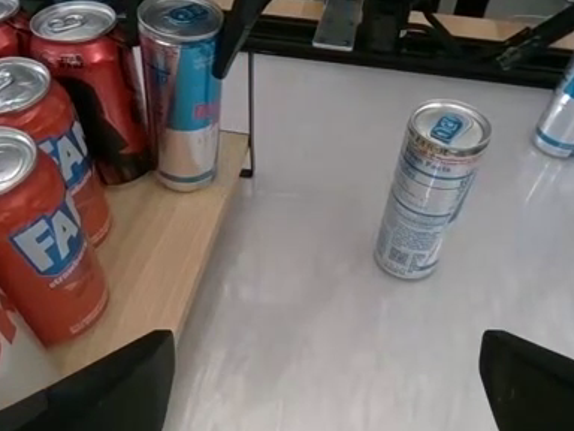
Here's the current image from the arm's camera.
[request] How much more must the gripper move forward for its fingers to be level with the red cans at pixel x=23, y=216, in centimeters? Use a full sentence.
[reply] Along the tool axis, the red cans at pixel x=23, y=216 sits beyond the tool tip by 11.8 cm.
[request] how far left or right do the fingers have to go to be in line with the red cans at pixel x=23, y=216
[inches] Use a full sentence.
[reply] The sideways correction needed to align the end effector with the red cans at pixel x=23, y=216 is 5.0 in left.
